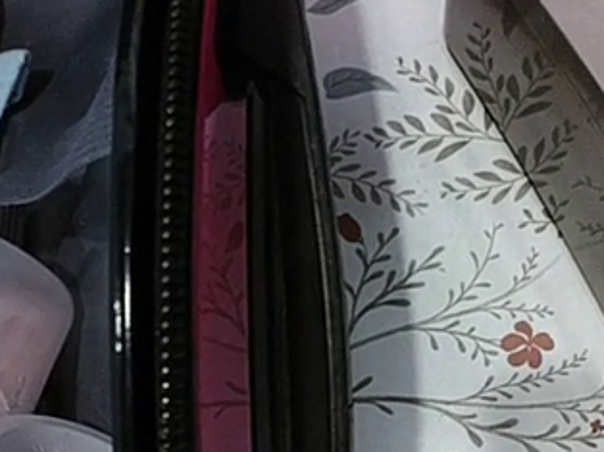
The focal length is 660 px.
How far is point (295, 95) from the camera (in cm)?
12.2
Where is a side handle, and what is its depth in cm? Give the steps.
Location: (289, 264)
Edges: (249, 299), (342, 295)
Size in the image = √((342 - 249)² + (299 - 295)²) = 93 px
Real size ≈ 1.7 cm
Distance = focal length · real size / size in the image = 660 · 1.7 / 93 = 12.1 cm
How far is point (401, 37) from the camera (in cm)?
21.0
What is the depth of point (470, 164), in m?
0.20
